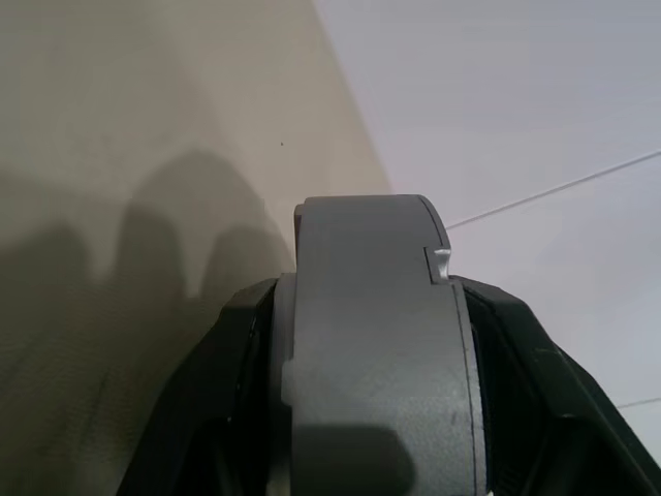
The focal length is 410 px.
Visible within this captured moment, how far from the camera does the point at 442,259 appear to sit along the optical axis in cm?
7.8

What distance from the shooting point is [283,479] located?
7.0cm

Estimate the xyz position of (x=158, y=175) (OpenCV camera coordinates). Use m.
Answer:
(-0.044, -0.020, 0.106)

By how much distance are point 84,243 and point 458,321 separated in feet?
0.24

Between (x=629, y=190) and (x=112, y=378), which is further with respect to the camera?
(x=629, y=190)

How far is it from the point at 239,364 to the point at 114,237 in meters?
0.04

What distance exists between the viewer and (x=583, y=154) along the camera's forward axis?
469 millimetres

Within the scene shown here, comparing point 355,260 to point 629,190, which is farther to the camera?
point 629,190

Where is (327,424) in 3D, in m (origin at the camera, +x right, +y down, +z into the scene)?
(0.000, 0.026, 0.061)

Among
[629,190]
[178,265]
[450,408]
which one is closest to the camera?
[450,408]

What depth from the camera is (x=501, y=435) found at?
0.07 metres

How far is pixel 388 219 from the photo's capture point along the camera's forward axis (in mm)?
86

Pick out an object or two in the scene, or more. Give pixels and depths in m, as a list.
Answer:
- case (372, 362): 0.065 m

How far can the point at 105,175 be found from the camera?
9.1 centimetres

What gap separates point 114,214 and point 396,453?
0.247 feet

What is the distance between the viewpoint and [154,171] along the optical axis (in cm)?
10.5

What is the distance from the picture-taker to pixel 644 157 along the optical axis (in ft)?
1.50

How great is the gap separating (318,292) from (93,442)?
1.88 inches
